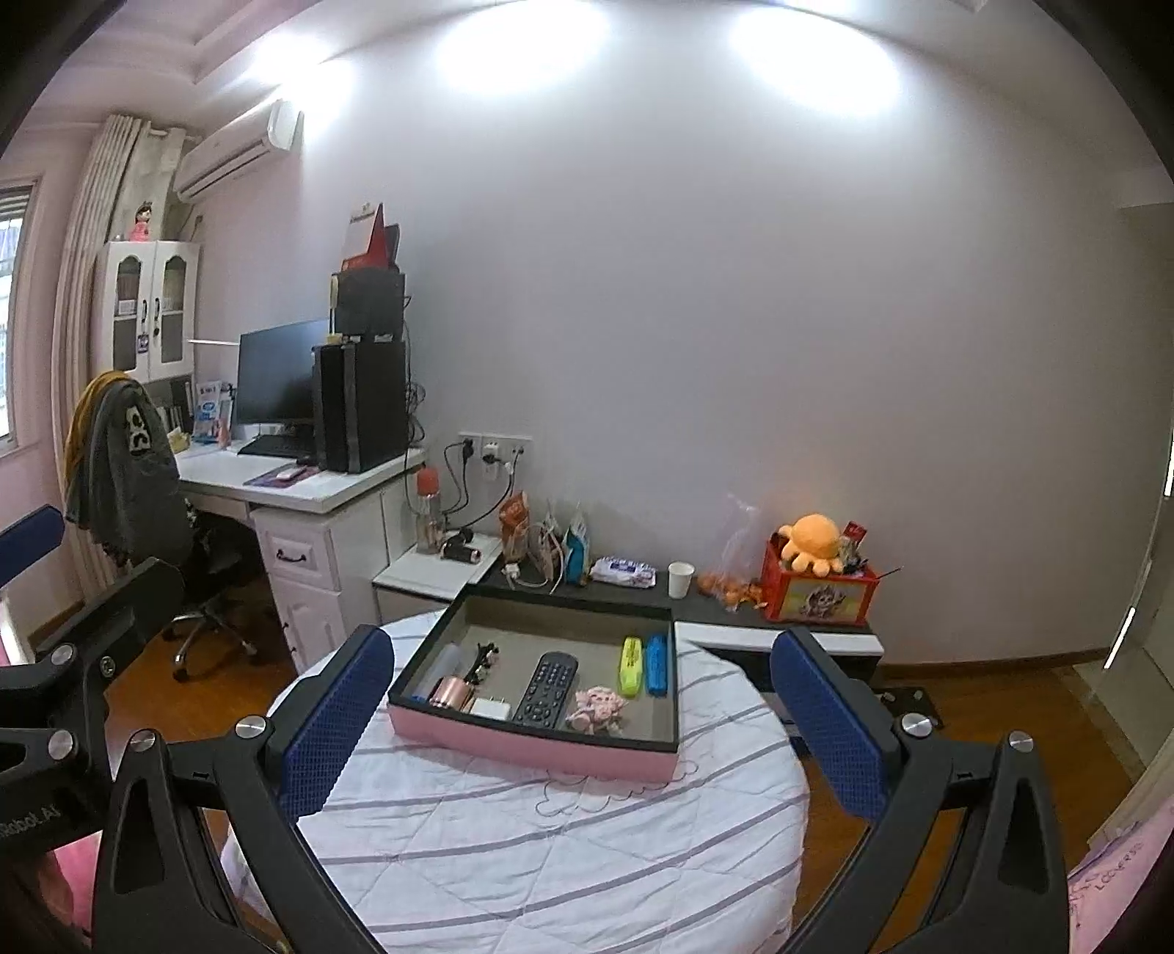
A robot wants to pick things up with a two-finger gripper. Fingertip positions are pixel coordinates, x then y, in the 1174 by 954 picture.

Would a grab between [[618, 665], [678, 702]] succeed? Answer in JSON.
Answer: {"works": false, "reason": "off_balance"}

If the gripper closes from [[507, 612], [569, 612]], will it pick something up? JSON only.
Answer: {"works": false, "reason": "finger_hits_object"}

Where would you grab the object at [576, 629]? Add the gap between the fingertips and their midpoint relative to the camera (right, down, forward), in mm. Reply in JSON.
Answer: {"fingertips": [[525, 680], [581, 688]], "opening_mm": 65, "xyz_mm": [-29, 207, 487]}

